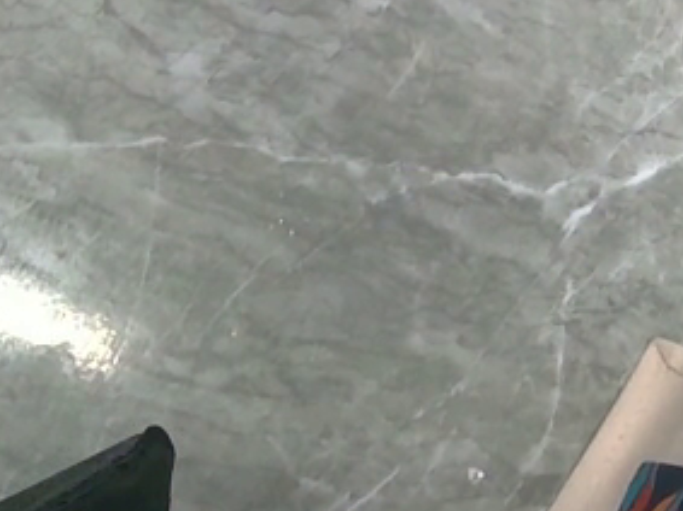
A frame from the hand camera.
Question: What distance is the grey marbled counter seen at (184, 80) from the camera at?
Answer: About 359 mm.

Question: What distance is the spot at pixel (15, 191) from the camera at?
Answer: About 338 mm.

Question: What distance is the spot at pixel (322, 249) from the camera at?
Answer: About 368 mm.

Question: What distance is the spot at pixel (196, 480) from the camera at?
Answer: About 343 mm.

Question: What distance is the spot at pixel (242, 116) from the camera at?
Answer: About 364 mm.

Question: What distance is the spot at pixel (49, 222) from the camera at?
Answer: About 340 mm.

